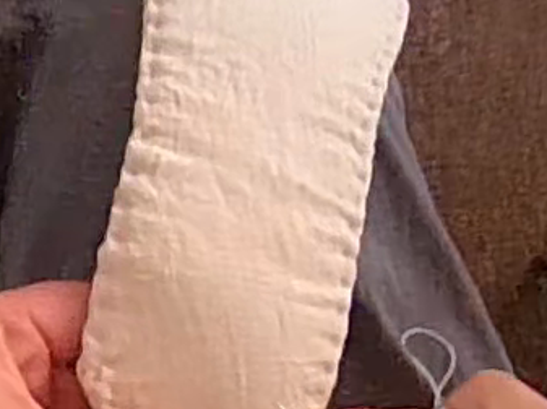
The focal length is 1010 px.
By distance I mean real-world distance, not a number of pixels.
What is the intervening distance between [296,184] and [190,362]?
5.7cm

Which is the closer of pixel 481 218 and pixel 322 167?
pixel 322 167

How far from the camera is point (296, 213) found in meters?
0.266

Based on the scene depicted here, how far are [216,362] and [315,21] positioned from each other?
0.111 metres

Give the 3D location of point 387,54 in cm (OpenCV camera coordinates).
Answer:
(3.4, -4.5, 31.1)

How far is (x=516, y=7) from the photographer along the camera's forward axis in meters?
0.982

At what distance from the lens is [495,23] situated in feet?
3.255

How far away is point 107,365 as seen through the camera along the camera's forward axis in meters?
0.244

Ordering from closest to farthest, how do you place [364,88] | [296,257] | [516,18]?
[296,257] < [364,88] < [516,18]

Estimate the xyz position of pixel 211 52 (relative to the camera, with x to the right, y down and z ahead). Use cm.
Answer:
(-1.7, -4.1, 28.0)

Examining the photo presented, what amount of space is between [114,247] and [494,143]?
80.7 cm

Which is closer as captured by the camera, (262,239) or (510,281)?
(262,239)

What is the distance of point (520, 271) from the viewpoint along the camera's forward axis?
1005 mm

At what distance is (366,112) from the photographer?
0.962ft

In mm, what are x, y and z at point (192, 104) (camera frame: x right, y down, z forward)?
(-22, -26, 270)

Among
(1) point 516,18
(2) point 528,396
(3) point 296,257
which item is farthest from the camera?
(1) point 516,18

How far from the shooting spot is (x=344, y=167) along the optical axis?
279 mm

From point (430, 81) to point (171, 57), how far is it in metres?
0.783

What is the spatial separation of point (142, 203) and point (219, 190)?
2.1cm

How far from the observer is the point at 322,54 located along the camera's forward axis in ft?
0.971

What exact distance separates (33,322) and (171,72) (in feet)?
0.253

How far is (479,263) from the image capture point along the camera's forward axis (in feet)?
3.394

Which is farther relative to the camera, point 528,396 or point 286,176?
point 286,176
